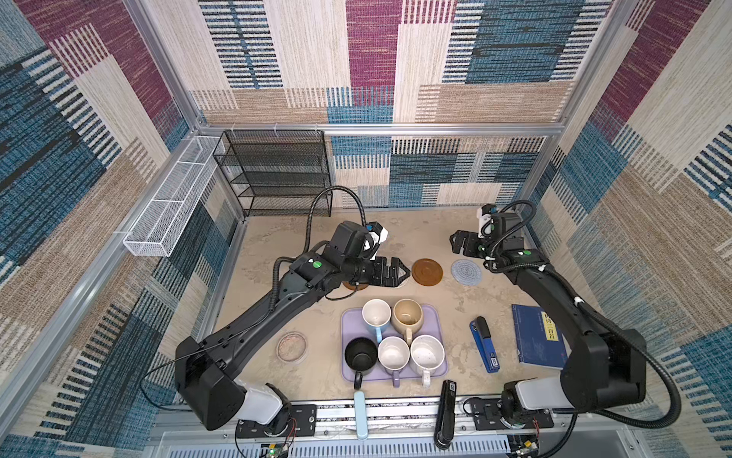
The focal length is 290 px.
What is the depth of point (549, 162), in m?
1.05
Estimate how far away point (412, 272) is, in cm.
102.5
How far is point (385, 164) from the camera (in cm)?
110.6
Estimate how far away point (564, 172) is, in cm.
97.6
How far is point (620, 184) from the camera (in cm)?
75.3
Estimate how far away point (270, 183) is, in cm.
115.4
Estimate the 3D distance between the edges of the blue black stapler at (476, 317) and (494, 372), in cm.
15.1
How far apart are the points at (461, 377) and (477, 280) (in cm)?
32.6
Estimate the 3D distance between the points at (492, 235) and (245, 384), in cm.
61.2
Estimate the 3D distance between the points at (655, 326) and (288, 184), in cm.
118.5
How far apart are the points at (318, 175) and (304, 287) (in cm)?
72.2
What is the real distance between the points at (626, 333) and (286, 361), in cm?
76.4
